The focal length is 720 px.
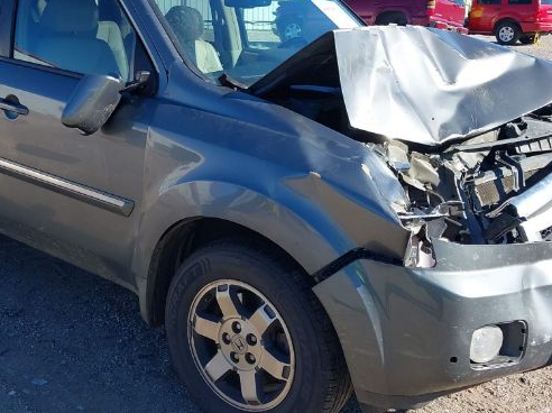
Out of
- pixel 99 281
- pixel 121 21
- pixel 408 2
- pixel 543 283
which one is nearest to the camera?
pixel 543 283

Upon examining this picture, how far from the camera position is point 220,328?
300 cm

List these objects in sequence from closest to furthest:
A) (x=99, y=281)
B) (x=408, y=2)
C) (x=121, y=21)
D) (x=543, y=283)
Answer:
(x=543, y=283)
(x=121, y=21)
(x=99, y=281)
(x=408, y=2)

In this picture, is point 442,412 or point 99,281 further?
point 99,281

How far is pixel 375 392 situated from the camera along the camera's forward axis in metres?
2.71

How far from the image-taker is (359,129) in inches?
113

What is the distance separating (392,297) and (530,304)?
1.70 feet

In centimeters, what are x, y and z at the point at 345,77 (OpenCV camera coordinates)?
(28, -52, 294)

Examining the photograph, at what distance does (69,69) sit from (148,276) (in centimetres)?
109

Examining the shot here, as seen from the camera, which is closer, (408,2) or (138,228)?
(138,228)

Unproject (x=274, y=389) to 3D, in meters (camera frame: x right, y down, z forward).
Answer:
(-0.01, 0.74, 2.97)

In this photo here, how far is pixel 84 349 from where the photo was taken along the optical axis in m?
3.65

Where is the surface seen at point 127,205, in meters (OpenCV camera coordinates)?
(-0.66, 0.00, 3.19)

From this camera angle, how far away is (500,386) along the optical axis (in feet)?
11.8

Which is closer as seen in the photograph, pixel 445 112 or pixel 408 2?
pixel 445 112

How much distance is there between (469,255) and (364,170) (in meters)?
0.46

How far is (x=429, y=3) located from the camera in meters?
18.4

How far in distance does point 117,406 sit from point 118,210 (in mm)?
872

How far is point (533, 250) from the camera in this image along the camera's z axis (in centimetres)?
273

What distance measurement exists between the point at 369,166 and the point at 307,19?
171 cm

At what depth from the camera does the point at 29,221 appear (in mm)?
3670

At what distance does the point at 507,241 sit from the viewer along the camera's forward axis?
281cm

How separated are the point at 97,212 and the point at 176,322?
648 mm
